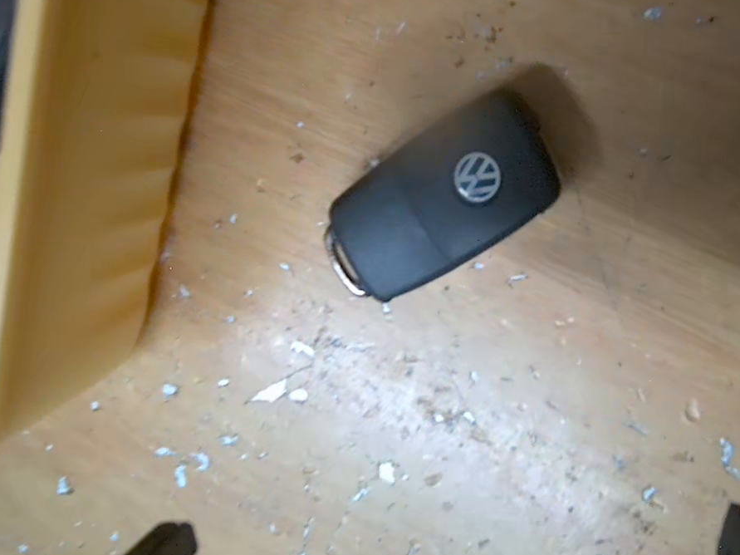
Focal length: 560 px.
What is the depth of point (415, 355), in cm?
17.2
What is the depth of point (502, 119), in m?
0.14
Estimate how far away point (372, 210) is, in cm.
15.1
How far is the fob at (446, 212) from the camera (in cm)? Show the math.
Actual size ≈ 3.3 cm
Endpoints: (403, 145), (474, 256)
Size in pixels = √((474 - 403)² + (256 - 145)²) = 132 px
Distance from the camera = focal length × actual size / size in pixels = 560 × 3.3 / 132 = 14.0 cm
